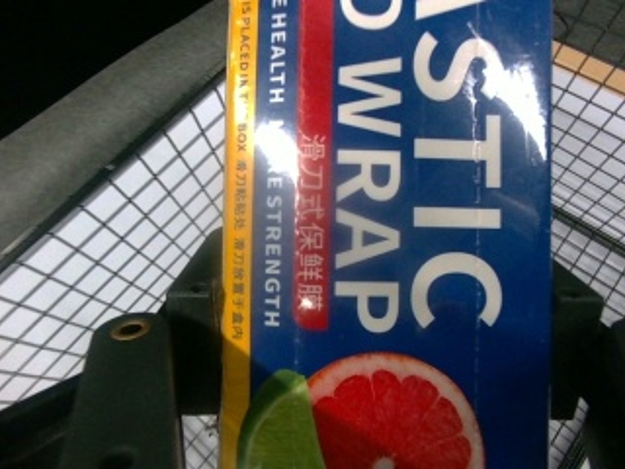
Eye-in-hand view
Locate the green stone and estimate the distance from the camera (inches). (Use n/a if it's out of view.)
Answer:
n/a
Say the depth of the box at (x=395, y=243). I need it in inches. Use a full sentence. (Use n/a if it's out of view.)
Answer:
The box at (x=395, y=243) has a depth from the camera of 2.3 inches.
